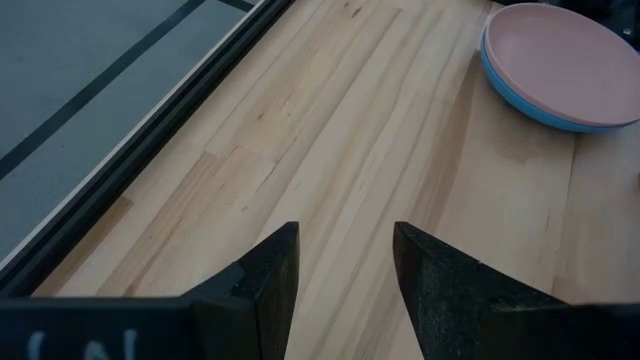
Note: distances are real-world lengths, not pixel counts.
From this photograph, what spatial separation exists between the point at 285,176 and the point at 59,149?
1.384m

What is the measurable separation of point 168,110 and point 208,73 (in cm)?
6.2

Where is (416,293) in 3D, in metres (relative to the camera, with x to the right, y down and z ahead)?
(0.025, 0.030, 0.087)

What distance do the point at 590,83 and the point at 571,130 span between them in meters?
0.119

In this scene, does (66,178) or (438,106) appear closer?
(438,106)

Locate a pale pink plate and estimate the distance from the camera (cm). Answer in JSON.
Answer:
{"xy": [562, 61], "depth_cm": 41.4}

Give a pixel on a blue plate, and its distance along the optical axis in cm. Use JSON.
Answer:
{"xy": [520, 100], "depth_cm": 33.9}

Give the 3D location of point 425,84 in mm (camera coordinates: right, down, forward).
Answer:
(121, -117, 381)

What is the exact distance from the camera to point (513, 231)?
30.3 centimetres

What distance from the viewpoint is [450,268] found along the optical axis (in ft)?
0.237

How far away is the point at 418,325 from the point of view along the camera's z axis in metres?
0.087

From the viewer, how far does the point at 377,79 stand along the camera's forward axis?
37.9cm

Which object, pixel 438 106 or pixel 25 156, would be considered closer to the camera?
pixel 438 106

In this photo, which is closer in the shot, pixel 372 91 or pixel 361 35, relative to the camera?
pixel 372 91

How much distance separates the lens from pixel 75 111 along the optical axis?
4.427 ft

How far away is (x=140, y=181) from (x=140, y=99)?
52.17 inches

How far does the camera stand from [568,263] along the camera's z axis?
29.2 centimetres

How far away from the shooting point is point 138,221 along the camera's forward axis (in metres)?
0.282

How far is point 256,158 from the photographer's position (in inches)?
12.57
